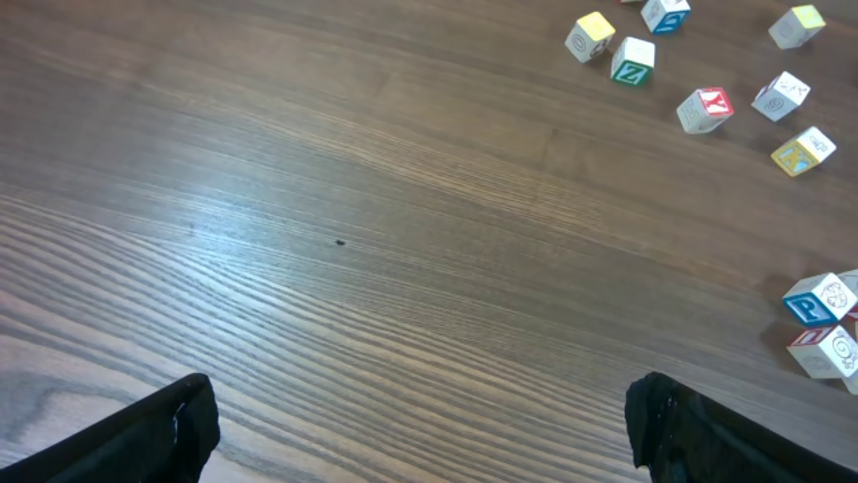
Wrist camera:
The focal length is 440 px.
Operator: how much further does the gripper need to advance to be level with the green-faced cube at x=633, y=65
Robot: Looks like 0.382 m.
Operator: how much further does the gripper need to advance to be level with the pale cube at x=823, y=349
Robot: Looks like 0.193 m.
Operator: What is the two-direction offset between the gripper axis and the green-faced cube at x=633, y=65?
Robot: You'd move 0.198 m right and 0.042 m up.
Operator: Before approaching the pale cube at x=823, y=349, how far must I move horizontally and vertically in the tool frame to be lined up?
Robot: You'd move 0.306 m right and 0.149 m down.
